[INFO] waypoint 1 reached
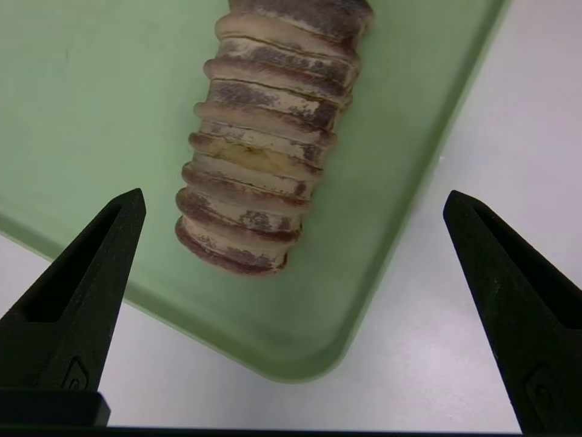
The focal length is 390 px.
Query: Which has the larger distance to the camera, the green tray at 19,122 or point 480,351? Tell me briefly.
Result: The green tray at 19,122 is deeper.
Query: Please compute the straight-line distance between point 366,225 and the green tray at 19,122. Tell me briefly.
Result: Around 8.9 inches, point to point.
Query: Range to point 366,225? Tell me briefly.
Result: It's 8.0 inches away.
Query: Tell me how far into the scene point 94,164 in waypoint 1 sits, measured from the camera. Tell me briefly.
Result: Roughly 9.1 inches from the viewpoint.
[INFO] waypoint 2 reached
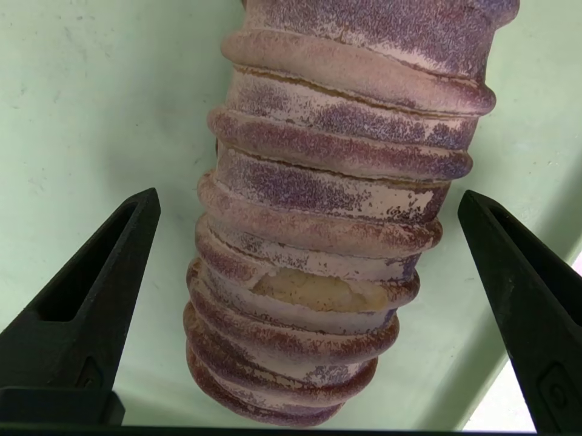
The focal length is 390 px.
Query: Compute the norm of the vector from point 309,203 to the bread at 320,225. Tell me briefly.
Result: About 0.2 inches.
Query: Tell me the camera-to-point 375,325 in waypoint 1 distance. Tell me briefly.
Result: Somewhere near 8.3 inches.
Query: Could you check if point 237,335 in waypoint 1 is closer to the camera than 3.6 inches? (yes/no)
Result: No.
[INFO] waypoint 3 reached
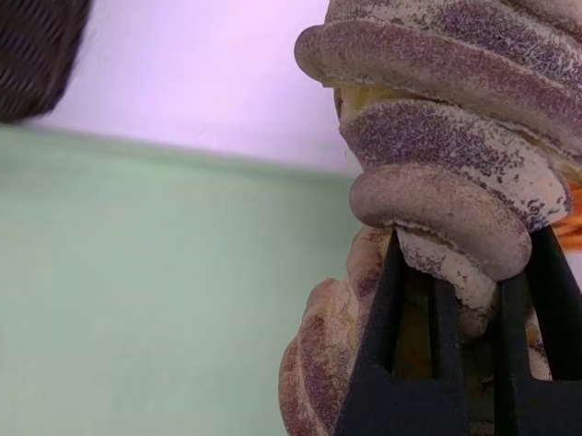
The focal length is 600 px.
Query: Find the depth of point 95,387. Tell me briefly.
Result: 13.7 inches.
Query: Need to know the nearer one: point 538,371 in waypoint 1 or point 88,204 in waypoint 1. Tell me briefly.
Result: The closer one is point 538,371 in waypoint 1.
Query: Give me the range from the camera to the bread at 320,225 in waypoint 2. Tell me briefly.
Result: Its depth is about 3.7 inches.
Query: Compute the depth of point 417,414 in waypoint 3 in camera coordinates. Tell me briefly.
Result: About 2.9 inches from the camera.
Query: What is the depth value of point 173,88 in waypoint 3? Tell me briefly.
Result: Looks like 15.2 inches.
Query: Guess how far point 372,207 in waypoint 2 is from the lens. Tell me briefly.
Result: It's roughly 3.7 inches from the lens.
